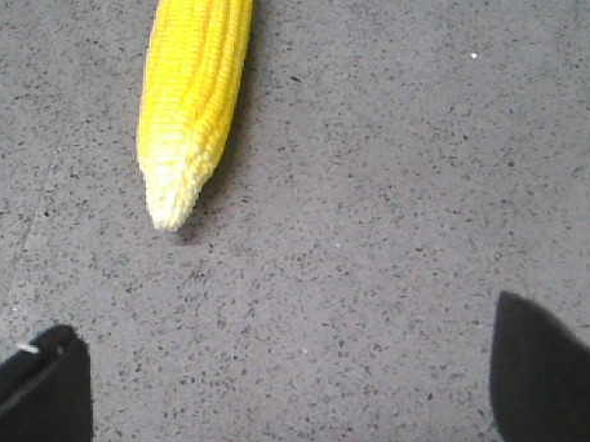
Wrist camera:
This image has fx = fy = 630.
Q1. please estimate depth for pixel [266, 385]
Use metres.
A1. About 0.265 m

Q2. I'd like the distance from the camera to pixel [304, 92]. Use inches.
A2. About 14.0 in

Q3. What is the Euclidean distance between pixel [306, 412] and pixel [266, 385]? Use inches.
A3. About 0.8 in

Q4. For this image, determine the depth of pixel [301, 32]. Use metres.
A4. About 0.381 m

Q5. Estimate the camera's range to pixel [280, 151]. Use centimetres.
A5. About 33.2 cm

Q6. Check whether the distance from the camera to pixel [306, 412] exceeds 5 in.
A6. Yes

